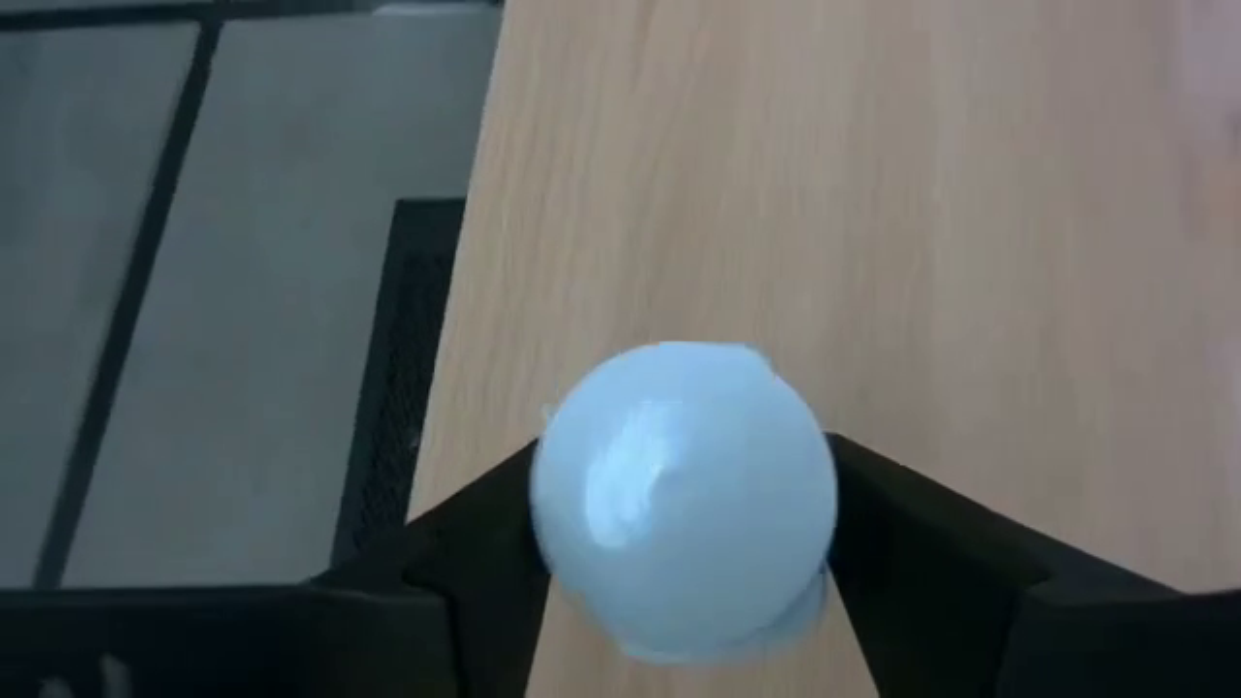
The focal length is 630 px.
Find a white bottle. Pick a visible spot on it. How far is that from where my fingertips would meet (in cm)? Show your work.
Where the fingertips would meet: pixel (685, 467), depth ≈ 11.0 cm
White bottle: pixel (683, 481), depth ≈ 7.6 cm
Ahead = object depth - fingertip depth = 7.6 - 11.0 = -3.4 cm
Right of the fingertips ≈ -0.3 cm
Down from the fingertips ≈ -0.4 cm
Total distance = √(ahead² + right² + down²) = √((-3.4)² + (-0.3)² + (-0.4)²) = 3.4 cm
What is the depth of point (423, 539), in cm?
6.8
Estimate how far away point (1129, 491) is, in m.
0.141
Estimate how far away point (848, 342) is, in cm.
16.2
